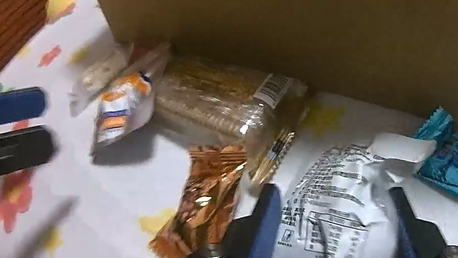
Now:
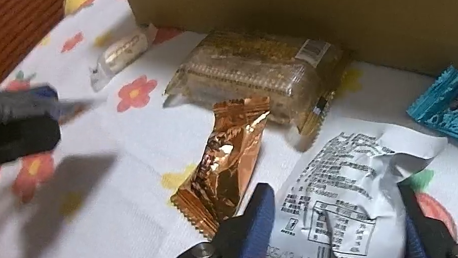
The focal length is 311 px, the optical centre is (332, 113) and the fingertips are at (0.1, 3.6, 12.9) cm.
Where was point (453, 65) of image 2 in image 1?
[442, 107]
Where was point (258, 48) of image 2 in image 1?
[218, 81]
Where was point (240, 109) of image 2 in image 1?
[216, 155]
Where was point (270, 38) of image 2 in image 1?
[230, 69]
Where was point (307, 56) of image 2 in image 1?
[266, 95]
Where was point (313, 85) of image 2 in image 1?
[270, 127]
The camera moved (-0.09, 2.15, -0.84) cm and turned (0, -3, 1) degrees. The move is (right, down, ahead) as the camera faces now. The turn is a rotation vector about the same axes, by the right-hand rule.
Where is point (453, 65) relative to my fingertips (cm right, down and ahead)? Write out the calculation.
Same point in image 1: (442, 107)
Lens distortion: small
With the camera's turn undone = (442, 107) rotated by (0, 3, -1) degrees = (461, 105)
Shift in y = 105 - 65 = 40 px
Pixels from centre = 105 - 113 = -8 px
Depth = (focal length · move down - pixels from centre · move ahead) / shift = (311 · 2.15 - (-8) · (-0.84)) / 40 = (668.65 - 6.72) / 40 = 661.93 / 40 = 16.5 cm
Right of the camera ≈ 6.9 cm
Down from the camera ≈ -2.7 cm
Offset = (right, down, depth) - fingertips = (6.9, -2.7, 16.5) - (0.1, 3.6, 12.9) = (6.8, -6.3, 3.6) cm
Would closing now pinch that exact spot? no
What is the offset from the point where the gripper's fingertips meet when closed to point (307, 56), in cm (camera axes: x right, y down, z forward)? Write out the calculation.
Same point in image 1: (266, 95)
Lens distortion: small
With the camera's turn undone = (266, 95) rotated by (0, 3, -1) degrees = (283, 96)
Shift in y = 96 - 56 = 40 px
Pixels from centre = 96 - 113 = -17 px
Depth = (focal length · move down - pixels from centre · move ahead) / shift = (311 · 2.15 - (-17) · (-0.84)) / 40 = (668.65 - 14.28) / 40 = 654.37 / 40 = 16.4 cm
Right of the camera = (x - centre x) · depth / focal length = (307 - 332) · 16.4 / 311 = -1.3 cm
Down from the camera = (y - centre y) · depth / focal length = (56 - 113) · 16.4 / 311 = -3.0 cm
Offset = (right, down, depth) - fingertips = (-1.3, -3.0, 16.4) - (0.1, 3.6, 12.9) = (-1.4, -6.6, 3.5) cm
Would closing now pinch that exact spot? no
